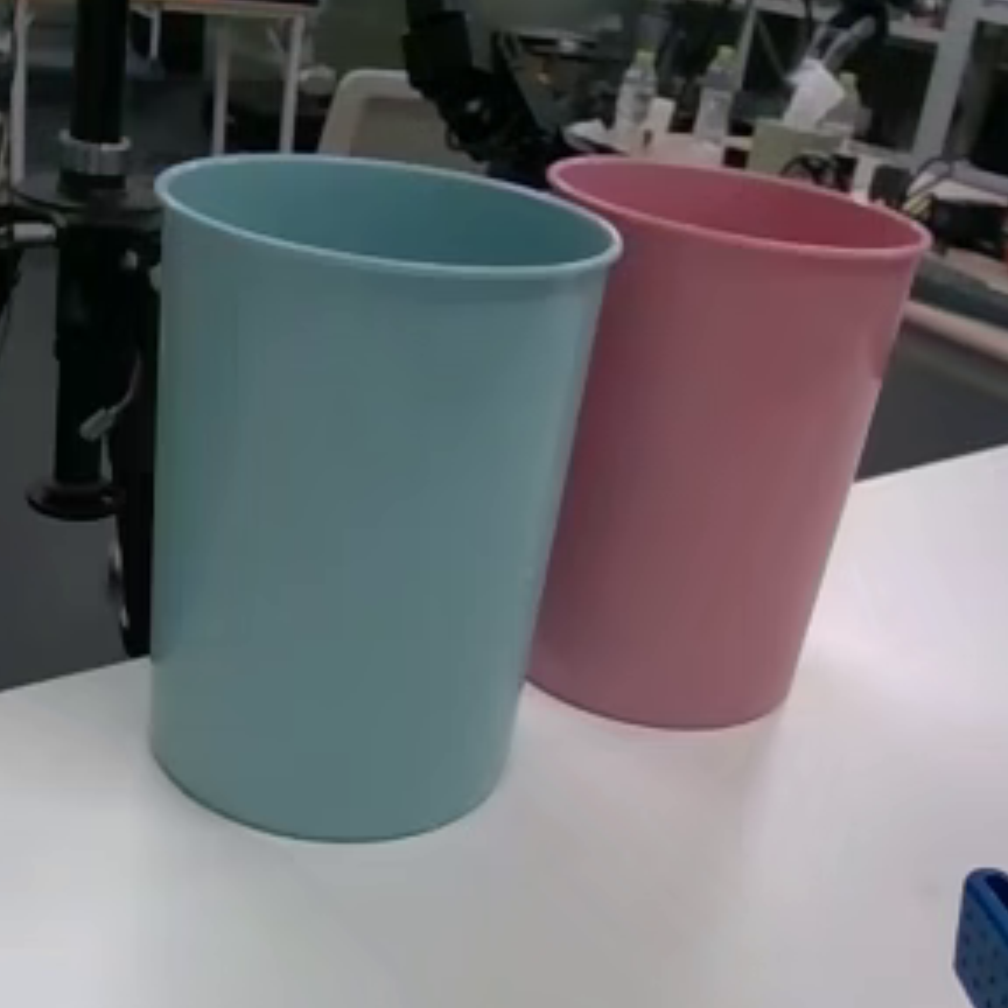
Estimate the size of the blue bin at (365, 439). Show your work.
Physical span ≈ 26.9 cm
Edge pixels: (380, 839), (389, 163)
Span in the image = sqrt((389 - 380)^2 + (839 - 163)^2) = 676 px
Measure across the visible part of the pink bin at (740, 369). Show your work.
Physical span ≈ 26.5 cm
Edge pixels: (676, 724), (743, 172)
Span in the image = sqrt((743 - 676)^2 + (724 - 172)^2) = 556 px
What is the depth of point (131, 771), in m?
0.539
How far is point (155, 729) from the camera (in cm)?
54.1
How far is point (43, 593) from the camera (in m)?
2.363
